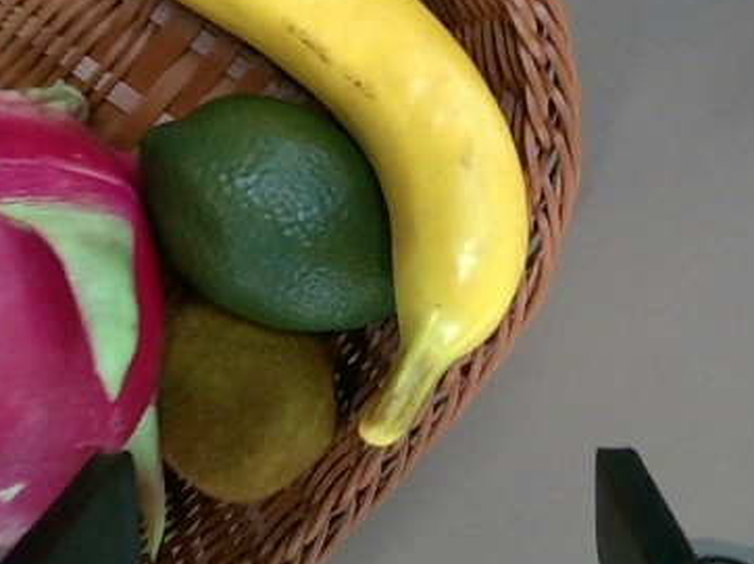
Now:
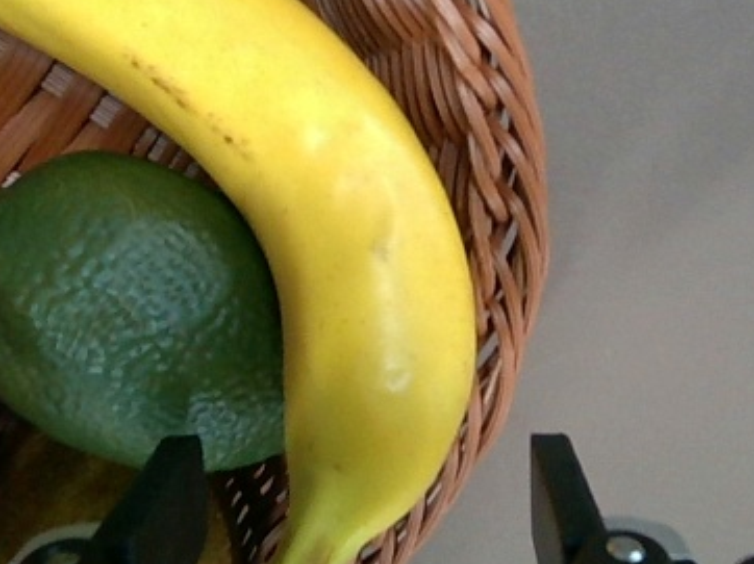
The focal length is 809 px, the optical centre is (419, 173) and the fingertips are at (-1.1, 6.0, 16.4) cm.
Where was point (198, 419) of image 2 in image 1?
[328, 284]
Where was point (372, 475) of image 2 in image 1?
[462, 311]
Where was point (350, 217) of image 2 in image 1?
[446, 139]
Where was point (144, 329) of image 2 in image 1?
[295, 216]
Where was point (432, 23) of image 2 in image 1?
[502, 5]
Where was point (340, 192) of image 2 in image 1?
[438, 122]
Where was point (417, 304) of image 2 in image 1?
[491, 200]
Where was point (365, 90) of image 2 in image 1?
[452, 52]
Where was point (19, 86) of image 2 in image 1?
[174, 46]
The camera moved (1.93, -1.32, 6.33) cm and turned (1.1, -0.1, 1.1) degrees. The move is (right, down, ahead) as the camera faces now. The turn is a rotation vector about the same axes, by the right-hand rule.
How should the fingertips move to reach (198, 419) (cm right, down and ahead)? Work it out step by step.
In image 1: (328, 284)
Lens distortion: small
With the camera's turn undone = (328, 284) rotated by (-1.1, 0.1, -1.1) degrees = (331, 302)
Shift in x = 331 - 198 = 133 px
Pixels from centre = 331 - 419 = -88 px
Depth = (focal length · move right - pixels from centre · move ahead) / shift = (809 · 1.93 - (-88) · 6.33) / 133 = (1561.37 - (-557.04)) / 133 = 2118.41 / 133 = 15.9 cm
Right of the camera = (x - centre x) · depth / focal length = (198 - 419) · 15.9 / 809 = -4.3 cm
Down from the camera = (y - centre y) · depth / focal length = (419 - 173) · 15.9 / 809 = 4.8 cm
From the fingertips = (right, down, depth) - fingertips = (-4.3, 4.8, 15.9) - (-1.1, 6.0, 16.4) = (-3.2, -1.2, -0.5) cm
Would closing now pinch that exact spot? maybe
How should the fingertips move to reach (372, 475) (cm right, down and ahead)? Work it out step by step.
In image 1: (462, 311)
Lens distortion: small
With the camera's turn undone = (462, 311) rotated by (-1.1, 0.1, -1.1) degrees = (466, 326)
Shift in y = 326 - 475 = -149 px
Pixels from centre = 326 - 173 = 153 px
Depth = (focal length · move down - pixels from centre · move ahead) / shift = (809 · (-1.32) - 153 · 6.33) / (-149) = (-1067.88 - 968.49) / (-149) = -2036.37 / (-149) = 13.7 cm
Right of the camera = (x - centre x) · depth / focal length = (372 - 419) · 13.7 / 809 = -0.8 cm
Down from the camera = (y - centre y) · depth / focal length = (475 - 173) · 13.7 / 809 = 5.1 cm
From the fingertips = (right, down, depth) - fingertips = (-0.8, 5.1, 13.7) - (-1.1, 6.0, 16.4) = (0.3, -0.9, -2.7) cm
Would closing now pinch that exact spot? maybe
